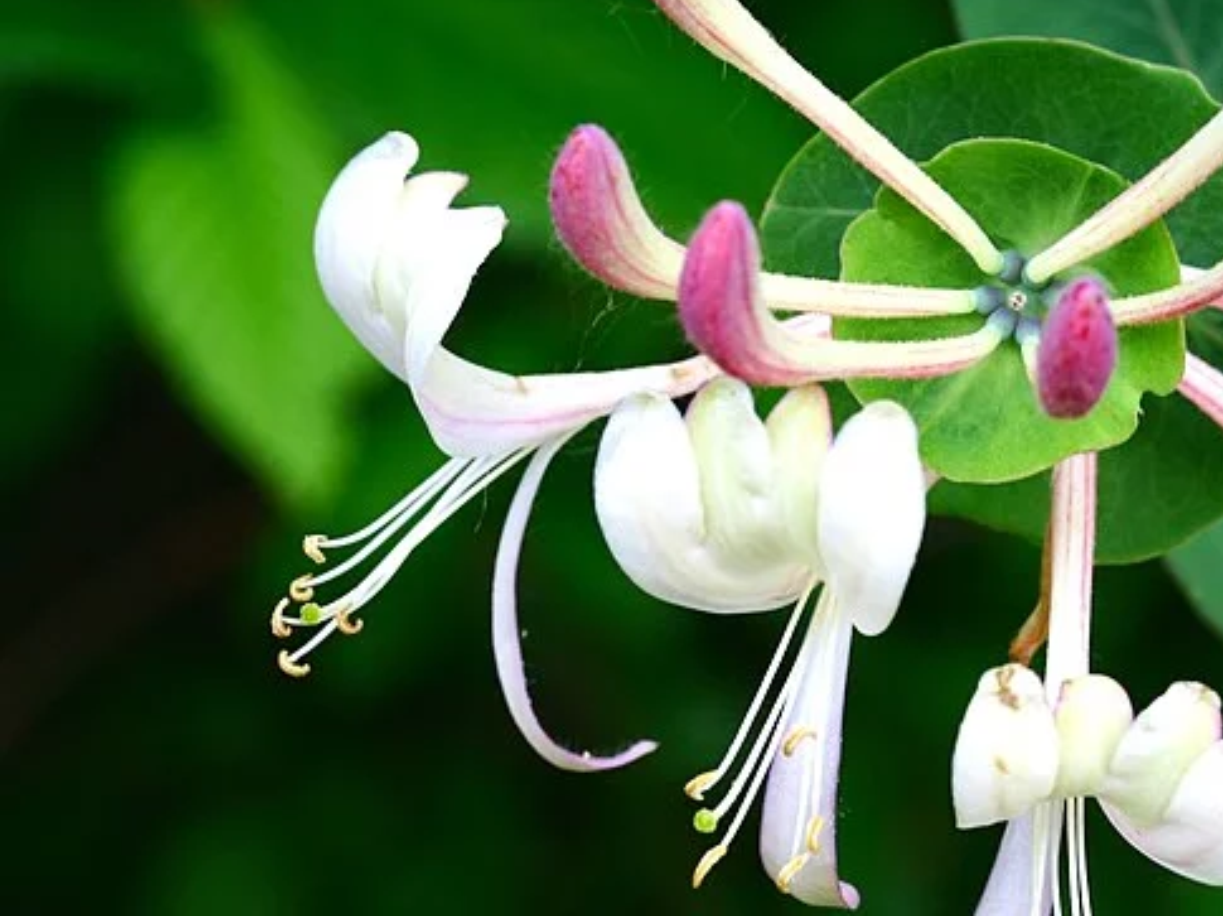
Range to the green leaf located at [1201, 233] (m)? 0.237 metres
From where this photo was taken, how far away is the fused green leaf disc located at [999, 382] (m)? 0.225 metres
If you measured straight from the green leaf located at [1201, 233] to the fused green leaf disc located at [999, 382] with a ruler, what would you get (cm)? 2.0 centimetres
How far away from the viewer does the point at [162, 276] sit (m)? 0.328 metres
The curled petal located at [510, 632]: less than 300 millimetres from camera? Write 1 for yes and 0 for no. 1
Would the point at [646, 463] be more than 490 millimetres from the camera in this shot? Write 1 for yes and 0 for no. 0
